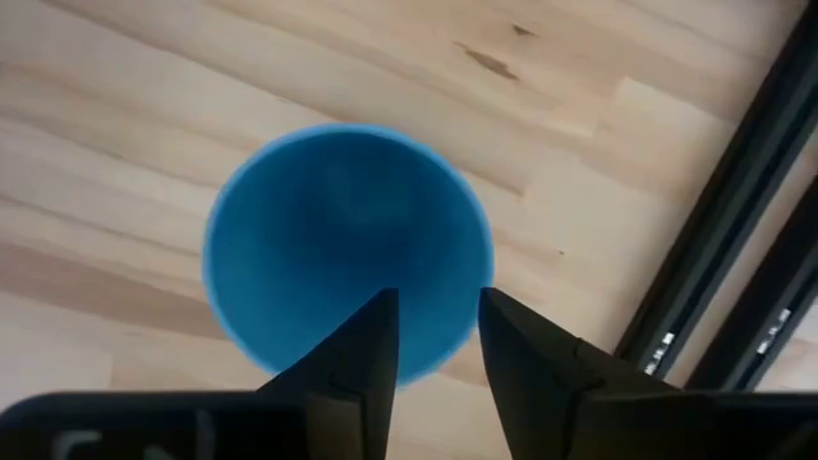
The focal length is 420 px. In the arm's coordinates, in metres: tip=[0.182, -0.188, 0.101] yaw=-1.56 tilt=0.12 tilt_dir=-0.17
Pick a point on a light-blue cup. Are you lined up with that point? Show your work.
Light-blue cup: pixel (348, 217)
Going straight down, the gripper lands at: (424, 221)
Offset right in the image ≈ -0.038 m
Offset up in the image ≈ 0.002 m
Image right, in the arm's axes = (cos(yaw), sin(yaw)) = (cos(-1.56), sin(-1.56)) = (0.011, -1.000)
Image up, in the arm's axes = (-sin(yaw), cos(yaw)) = (1.000, 0.011)
Move = offset right × image right + offset up × image up = -0.038 × (0.011, -1.000) + 0.002 × (1.000, 0.011) = (0.002, 0.038) m
New position = tip + move = (0.182, -0.188) + (0.002, 0.038) = (0.184, -0.150) m
Length of the move = √(0.002² + 0.038²) = 0.038 m
Lined up (within 0.02 m)? 0.038 ≥ 0.02, so no
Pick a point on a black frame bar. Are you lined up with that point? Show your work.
Black frame bar: pixel (776, 125)
Going straight down, the gripper lands at: (424, 221)
Offset right in the image ≈ 0.181 m
Offset up in the image ≈ 0.048 m
Image right, in the arm's axes = (cos(yaw), sin(yaw)) = (cos(-1.56), sin(-1.56)) = (0.011, -1.000)
Image up, in the arm's axes = (-sin(yaw), cos(yaw)) = (1.000, 0.011)
Move = offset right × image right + offset up × image up = 0.181 × (0.011, -1.000) + 0.048 × (1.000, 0.011) = (0.050, -0.180) m
New position = tip + move = (0.182, -0.188) + (0.050, -0.180) = (0.232, -0.368) m
Length of the move = √(0.050² + (-0.180)²) = 0.187 m
Lined up (within 0.02 m)? 0.187 ≥ 0.02, so no
